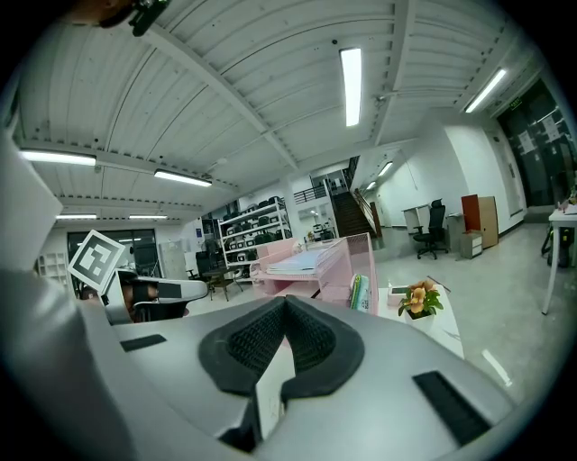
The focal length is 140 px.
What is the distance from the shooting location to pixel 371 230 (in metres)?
4.187

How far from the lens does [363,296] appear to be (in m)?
0.326

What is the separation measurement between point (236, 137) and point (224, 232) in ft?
9.592

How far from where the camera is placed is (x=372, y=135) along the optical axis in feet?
8.116

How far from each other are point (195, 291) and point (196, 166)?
10.591ft

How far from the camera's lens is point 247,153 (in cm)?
257.2

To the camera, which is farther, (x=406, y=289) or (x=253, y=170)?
(x=253, y=170)

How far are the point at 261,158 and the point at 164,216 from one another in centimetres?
420.4

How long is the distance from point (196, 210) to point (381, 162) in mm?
6806

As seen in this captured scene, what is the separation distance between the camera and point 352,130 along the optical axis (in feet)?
7.638

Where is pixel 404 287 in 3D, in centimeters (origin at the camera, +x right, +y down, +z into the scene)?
(45.1, 23.2, 40.6)

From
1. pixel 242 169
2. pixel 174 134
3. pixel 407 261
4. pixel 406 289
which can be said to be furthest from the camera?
pixel 242 169

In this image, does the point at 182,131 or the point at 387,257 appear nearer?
the point at 182,131

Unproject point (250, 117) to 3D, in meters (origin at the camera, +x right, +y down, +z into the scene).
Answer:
(-0.500, -1.479, 1.496)

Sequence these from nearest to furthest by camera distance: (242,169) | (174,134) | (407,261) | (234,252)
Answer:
(174,134)
(407,261)
(242,169)
(234,252)

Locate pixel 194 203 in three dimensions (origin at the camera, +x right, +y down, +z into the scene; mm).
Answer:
(-3338, -856, 4289)

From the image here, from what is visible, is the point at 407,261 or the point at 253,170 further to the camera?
the point at 253,170

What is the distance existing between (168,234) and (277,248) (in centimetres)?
636.3

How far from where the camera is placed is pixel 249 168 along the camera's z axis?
3172 millimetres

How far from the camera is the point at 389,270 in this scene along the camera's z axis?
7.014 feet

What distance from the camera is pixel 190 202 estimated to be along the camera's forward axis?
158.01 inches

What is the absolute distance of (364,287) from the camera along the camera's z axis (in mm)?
336

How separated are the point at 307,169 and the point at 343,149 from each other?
1.009 metres
